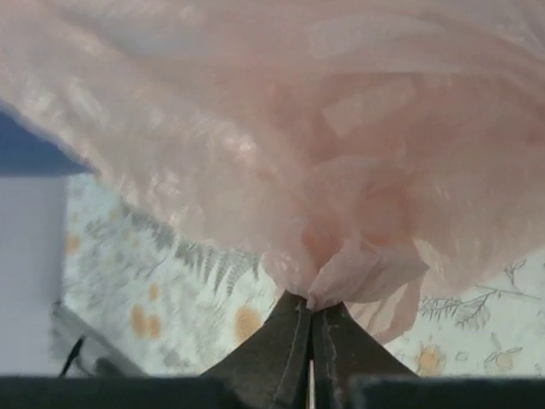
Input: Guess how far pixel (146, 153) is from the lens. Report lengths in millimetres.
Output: The camera is separated from pixel (146, 153) by 165 millimetres.
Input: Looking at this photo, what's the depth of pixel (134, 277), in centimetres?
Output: Pixel (134, 277) lies at roughly 61.1 centimetres from the camera.
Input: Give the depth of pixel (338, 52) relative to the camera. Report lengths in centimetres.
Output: Looking through the camera, pixel (338, 52) is about 18.7 centimetres away.
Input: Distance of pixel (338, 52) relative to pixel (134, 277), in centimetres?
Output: The straight-line distance between pixel (134, 277) and pixel (338, 52) is 48.4 centimetres.
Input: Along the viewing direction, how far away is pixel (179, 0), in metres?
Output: The camera is separated from pixel (179, 0) by 0.191 metres.
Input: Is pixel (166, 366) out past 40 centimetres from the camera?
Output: Yep
